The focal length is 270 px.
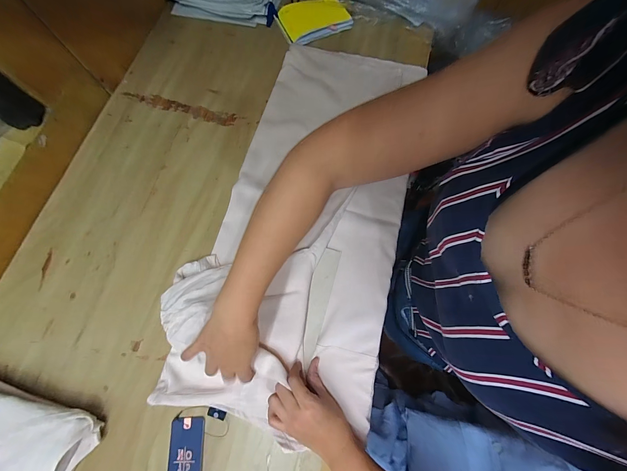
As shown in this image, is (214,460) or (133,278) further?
(133,278)

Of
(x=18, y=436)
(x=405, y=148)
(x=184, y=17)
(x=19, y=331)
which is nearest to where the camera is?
(x=405, y=148)

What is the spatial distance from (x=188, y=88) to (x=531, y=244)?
2.041 ft

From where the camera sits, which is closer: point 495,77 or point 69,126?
point 495,77

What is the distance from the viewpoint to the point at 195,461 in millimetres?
351

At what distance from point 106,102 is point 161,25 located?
222 mm

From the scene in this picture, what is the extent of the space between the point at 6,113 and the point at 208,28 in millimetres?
402

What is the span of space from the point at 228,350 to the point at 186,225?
0.786ft

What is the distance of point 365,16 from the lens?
22.63 inches

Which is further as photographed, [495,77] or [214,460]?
[214,460]

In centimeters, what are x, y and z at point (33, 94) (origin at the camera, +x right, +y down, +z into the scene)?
(-45.3, -22.8, 43.3)

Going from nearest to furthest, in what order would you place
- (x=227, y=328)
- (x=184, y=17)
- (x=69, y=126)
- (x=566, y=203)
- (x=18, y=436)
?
(x=566, y=203)
(x=227, y=328)
(x=18, y=436)
(x=69, y=126)
(x=184, y=17)

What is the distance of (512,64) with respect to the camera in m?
0.176

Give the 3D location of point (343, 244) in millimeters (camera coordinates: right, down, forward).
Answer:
(49, 15, 435)

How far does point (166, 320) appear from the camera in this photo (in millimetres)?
374

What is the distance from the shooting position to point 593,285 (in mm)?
153

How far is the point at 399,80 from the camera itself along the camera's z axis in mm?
534

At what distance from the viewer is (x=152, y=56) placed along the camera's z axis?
56.0cm

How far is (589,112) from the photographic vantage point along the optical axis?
0.511ft

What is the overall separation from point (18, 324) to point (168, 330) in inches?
10.27

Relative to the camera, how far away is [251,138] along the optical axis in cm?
50.6

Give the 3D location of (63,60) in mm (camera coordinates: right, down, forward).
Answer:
(-418, -292, 447)

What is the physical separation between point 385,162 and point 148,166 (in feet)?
1.476
